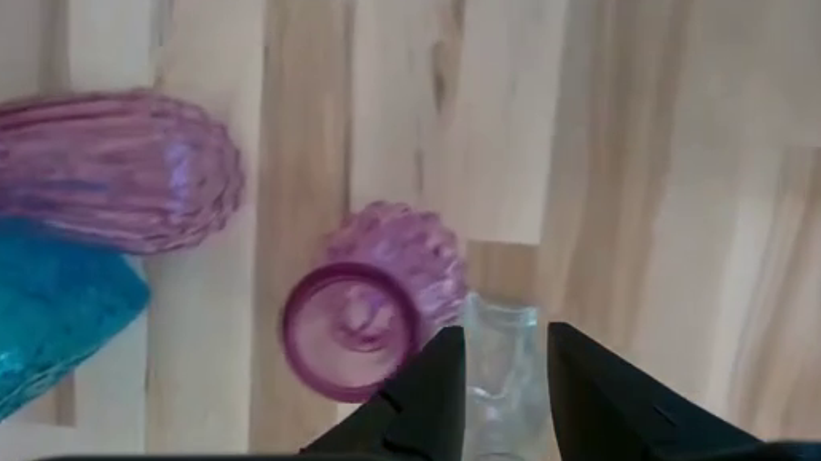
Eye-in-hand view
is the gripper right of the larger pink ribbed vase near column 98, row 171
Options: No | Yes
Yes
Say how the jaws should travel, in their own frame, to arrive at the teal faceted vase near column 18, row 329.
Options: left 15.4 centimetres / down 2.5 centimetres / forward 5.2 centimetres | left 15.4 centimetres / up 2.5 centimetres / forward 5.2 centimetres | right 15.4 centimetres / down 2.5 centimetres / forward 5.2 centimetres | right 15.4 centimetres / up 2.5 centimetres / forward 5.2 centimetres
left 15.4 centimetres / down 2.5 centimetres / forward 5.2 centimetres
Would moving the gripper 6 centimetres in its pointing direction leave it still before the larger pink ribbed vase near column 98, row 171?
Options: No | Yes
Yes
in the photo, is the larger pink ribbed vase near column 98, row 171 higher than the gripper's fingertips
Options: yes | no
yes
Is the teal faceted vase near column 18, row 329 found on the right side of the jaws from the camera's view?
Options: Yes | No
No
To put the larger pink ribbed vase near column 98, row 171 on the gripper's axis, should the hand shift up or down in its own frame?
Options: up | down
up
